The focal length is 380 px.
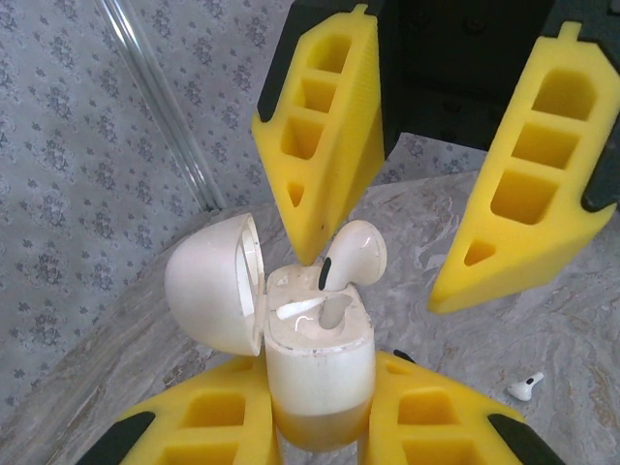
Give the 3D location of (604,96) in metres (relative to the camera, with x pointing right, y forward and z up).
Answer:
(0.058, 0.075, 0.027)

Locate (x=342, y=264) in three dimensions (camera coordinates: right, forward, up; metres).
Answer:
(0.006, 0.085, -0.007)

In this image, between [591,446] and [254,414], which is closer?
[254,414]

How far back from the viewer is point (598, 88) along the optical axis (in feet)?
0.25

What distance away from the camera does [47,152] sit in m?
0.57

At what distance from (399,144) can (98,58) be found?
564mm

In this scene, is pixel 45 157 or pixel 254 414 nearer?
pixel 254 414

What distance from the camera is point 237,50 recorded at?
2.260ft

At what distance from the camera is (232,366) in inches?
3.08

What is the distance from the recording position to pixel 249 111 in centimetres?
75.3

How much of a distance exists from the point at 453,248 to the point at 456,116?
7.5 cm

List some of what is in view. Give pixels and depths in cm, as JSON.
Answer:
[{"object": "white charging case", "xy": [320, 358], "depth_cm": 6.1}]

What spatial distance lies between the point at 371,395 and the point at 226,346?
0.03 meters

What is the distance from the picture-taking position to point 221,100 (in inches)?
29.67

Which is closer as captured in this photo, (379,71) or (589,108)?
(589,108)

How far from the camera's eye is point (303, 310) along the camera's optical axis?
7.6cm

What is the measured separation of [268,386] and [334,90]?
72mm

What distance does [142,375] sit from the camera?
1.467ft
